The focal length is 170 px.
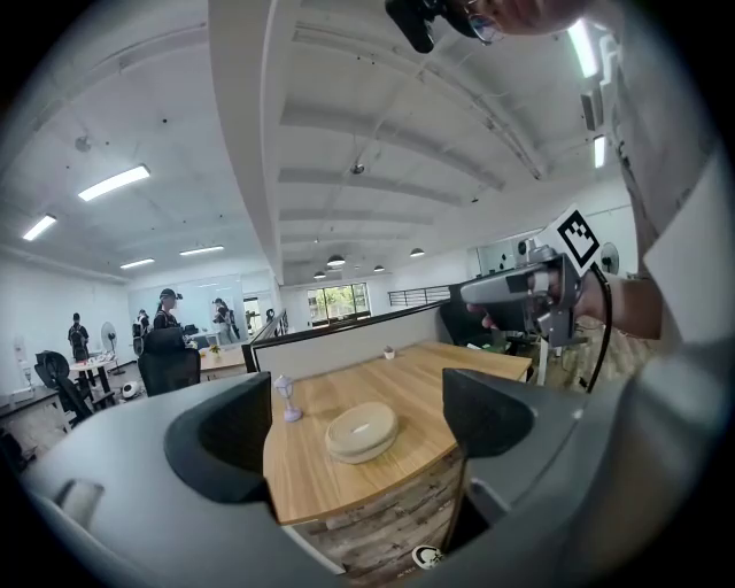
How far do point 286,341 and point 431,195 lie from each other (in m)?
5.444

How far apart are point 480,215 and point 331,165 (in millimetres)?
5062

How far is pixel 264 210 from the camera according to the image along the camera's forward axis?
1.502m

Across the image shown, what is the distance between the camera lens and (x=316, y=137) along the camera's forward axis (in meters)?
2.205

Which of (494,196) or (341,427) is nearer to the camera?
(341,427)

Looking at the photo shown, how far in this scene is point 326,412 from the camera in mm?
623

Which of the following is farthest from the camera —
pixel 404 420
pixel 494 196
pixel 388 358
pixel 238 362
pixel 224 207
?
pixel 494 196

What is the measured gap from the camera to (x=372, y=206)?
4.952 metres

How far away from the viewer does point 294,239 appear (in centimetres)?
549.5

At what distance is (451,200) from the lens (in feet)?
16.415

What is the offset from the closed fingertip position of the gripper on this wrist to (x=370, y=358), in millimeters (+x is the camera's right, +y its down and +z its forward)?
(35, 414, 1062)

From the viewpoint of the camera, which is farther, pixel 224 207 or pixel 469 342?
pixel 224 207

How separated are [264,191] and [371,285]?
5.573 m

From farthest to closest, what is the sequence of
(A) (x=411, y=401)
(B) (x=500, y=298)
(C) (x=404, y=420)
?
(A) (x=411, y=401), (C) (x=404, y=420), (B) (x=500, y=298)

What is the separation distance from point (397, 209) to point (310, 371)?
5635 millimetres

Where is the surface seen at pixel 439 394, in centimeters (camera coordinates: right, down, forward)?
(31.2, 42.5, 62.8)

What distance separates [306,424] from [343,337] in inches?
23.77

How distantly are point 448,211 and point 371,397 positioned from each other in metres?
6.985

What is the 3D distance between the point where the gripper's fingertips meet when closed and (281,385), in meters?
0.641

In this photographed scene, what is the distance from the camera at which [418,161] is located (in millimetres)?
3219

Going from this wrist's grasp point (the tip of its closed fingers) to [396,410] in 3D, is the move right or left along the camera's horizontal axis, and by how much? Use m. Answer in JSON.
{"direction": "right", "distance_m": 0.117}

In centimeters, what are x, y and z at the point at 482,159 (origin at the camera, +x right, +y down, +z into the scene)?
(271.0, -305.5, 291.4)

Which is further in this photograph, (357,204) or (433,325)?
(357,204)

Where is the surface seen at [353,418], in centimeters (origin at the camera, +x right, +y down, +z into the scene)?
(-3.5, 40.5, 48.4)

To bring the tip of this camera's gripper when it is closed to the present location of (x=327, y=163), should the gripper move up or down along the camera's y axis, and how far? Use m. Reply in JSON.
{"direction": "up", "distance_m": 2.598}

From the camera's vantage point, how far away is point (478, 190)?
176.80 inches

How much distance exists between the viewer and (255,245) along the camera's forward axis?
5.015m
